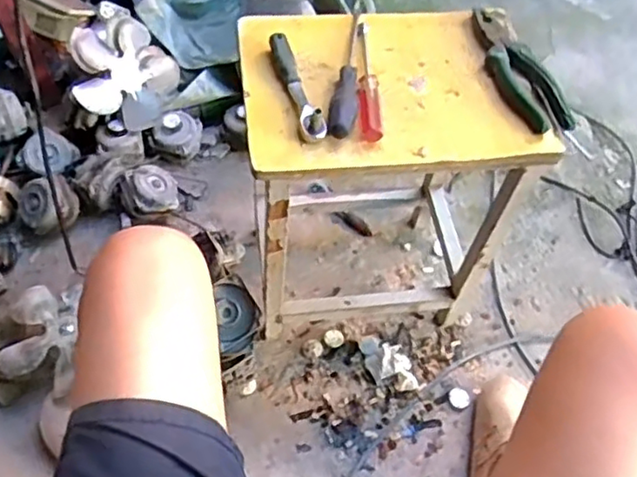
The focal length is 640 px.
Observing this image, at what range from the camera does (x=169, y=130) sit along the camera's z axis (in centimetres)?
115.0

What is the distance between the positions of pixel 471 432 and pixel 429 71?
0.520 m

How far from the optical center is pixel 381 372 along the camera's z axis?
967mm

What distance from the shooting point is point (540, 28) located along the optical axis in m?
1.500

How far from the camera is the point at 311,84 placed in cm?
69.2

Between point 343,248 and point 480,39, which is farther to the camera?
point 343,248

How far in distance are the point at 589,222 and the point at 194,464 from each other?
92.2 centimetres

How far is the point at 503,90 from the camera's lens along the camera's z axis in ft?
2.322

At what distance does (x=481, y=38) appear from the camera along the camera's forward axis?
75.4 centimetres

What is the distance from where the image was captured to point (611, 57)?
1.445 m

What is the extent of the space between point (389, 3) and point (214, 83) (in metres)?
0.583

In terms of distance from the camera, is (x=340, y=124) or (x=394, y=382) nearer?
(x=340, y=124)

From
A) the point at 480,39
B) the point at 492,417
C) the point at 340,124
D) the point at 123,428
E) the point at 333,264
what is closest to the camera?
the point at 123,428

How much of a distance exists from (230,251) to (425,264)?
33.4cm

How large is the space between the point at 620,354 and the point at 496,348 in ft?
1.852

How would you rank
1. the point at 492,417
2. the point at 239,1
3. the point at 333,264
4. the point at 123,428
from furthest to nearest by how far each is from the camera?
the point at 239,1, the point at 333,264, the point at 492,417, the point at 123,428

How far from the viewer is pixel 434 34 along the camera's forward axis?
75.8cm

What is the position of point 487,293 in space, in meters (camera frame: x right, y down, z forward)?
(0.285, 0.093, 1.079)

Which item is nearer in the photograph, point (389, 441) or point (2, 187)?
point (389, 441)

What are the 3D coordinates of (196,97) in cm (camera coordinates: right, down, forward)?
(-22.5, -25.9, 118.1)

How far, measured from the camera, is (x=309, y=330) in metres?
1.008

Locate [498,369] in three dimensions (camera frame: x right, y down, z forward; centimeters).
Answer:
(28.0, 20.4, 100.0)

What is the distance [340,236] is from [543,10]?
826mm
